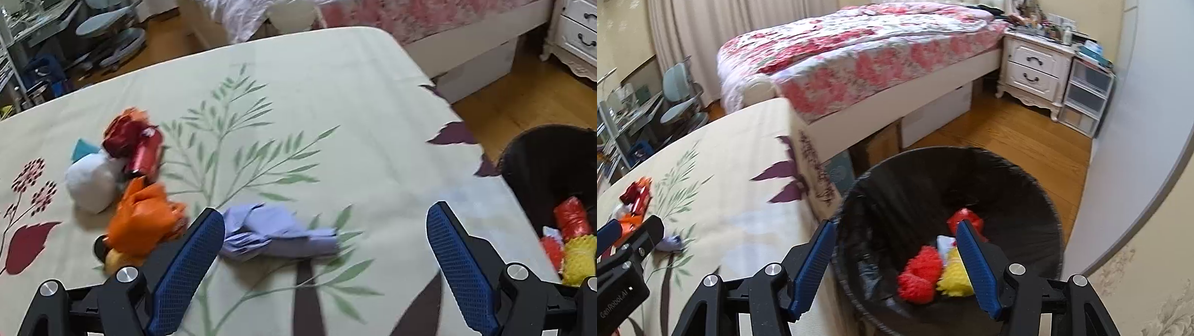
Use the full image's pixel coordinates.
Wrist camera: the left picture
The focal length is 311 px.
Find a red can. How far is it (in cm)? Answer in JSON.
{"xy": [143, 151], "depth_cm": 21.3}
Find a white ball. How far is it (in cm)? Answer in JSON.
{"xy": [90, 181], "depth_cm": 17.4}
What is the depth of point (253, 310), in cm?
14.4
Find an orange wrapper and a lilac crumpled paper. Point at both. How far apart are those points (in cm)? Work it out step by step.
Orange wrapper: pixel (143, 223), depth: about 13.9 cm
Lilac crumpled paper: pixel (269, 236), depth: about 15.8 cm
Gap across the image: about 6.6 cm
Depth gap = 15.8 - 13.9 = 1.9 cm
Distance = sqrt(gap across the image^2 + depth gap^2) = sqrt(6.6^2 + 1.9^2) = 6.9 cm
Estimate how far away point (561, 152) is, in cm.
33.4
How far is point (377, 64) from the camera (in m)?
0.324
